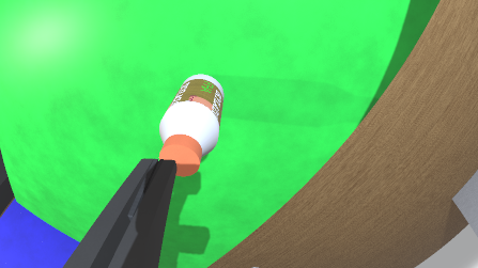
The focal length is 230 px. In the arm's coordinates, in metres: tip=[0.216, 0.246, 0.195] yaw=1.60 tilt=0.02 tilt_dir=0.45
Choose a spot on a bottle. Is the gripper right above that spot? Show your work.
Bottle: pixel (191, 123)
Where the gripper would land: (202, 69)
Gap right in the picture: about 0.005 m, after correcting for the viewing angle (in raw pixels, the point is left of the landing spot)
Gap up in the picture: about -0.013 m
Picture right, in the arm's axes = (cos(yaw), sin(yaw)) = (cos(1.60), sin(1.60)) = (-0.029, 1.000)
Picture up, in the arm's axes = (-sin(yaw), cos(yaw)) = (-1.000, -0.029)
Move = gap right * picture right + gap up * picture up = 0.005 * (-0.029, 1.000) + (-0.013) * (-1.000, -0.029) = (0.013, 0.005) m
Target = tip + move = (0.216, 0.246) + (0.013, 0.005) = (0.229, 0.251) m
Length of the move = sqrt(0.013^2 + 0.005^2) = 0.014 m
Lined up (within 0.02 m)? 0.014 < 0.02, so yes
